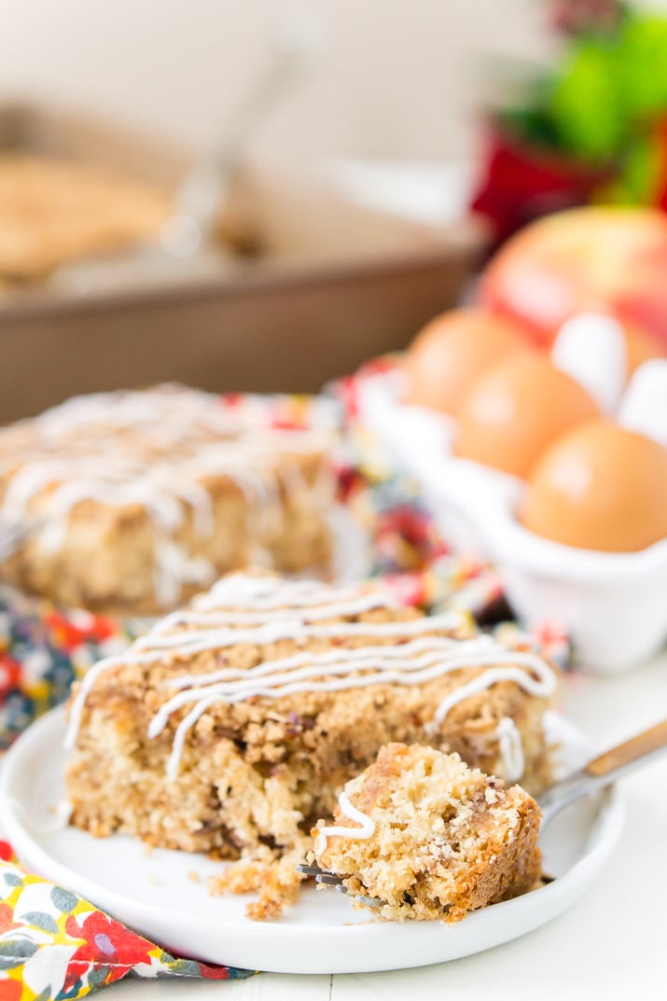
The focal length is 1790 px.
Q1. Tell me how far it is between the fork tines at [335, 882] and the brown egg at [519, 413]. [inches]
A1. 8.1 in

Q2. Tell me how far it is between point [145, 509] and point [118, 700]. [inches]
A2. 4.7 in

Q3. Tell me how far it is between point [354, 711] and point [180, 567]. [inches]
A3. 5.6 in

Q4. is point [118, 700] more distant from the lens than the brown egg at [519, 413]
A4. nope

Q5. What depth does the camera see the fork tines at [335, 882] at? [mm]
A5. 404 mm

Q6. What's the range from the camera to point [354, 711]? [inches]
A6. 17.3 in

